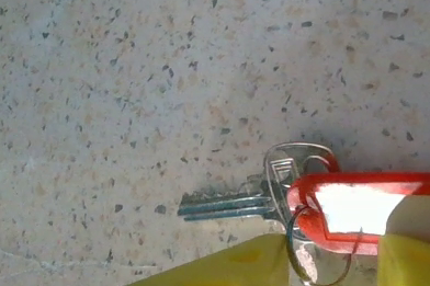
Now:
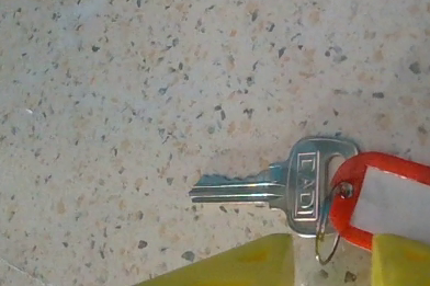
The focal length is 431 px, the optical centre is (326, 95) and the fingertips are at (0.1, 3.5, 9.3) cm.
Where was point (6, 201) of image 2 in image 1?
out of view
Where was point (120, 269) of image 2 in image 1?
[102, 234]
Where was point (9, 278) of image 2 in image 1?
[6, 264]
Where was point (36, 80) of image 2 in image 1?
out of view
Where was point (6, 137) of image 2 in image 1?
out of view
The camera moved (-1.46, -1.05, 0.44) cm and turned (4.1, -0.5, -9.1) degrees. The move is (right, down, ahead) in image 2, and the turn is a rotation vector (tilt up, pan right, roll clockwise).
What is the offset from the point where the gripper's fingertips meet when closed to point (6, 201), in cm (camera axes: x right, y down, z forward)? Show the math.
Match in image 1: out of view, so can't triangulate
Estimated depth ≈ 16.4 cm
Right of the camera ≈ -12.4 cm
Down from the camera ≈ 4.1 cm
From the fingertips = (right, down, depth) - fingertips = (-12.4, 4.1, 16.4) - (0.1, 3.5, 9.3) = (-12.5, 0.6, 7.1) cm
Between the fingers? no
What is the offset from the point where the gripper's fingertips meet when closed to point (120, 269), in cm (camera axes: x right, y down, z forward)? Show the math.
Match in image 1: (102, 234)
Lens distortion: small
Corrected for the turn = (102, 234) rotated by (-4.1, 0.5, 9.1) degrees = (80, 230)
Parallax in x = 80 - 120 = -40 px
Pixels from centre = 80 - 326 = -246 px
Depth = (focal length · move right - pixels from centre · move ahead) / parallax = (431 · (-1.46) - (-246) · 0.44) / (-40) = (-629.26 - (-108.24)) / (-40) = -521.02 / (-40) = 13.0 cm
Right of the camera = (x - centre x) · depth / focal length = (120 - 326) · 13.0 / 431 = -6.2 cm
Down from the camera = (y - centre y) · depth / focal length = (269 - 95) · 13.0 / 431 = 5.2 cm
From the fingertips = (right, down, depth) - fingertips = (-6.2, 5.2, 13.0) - (0.1, 3.5, 9.3) = (-6.3, 1.7, 3.7) cm
Between the fingers? no
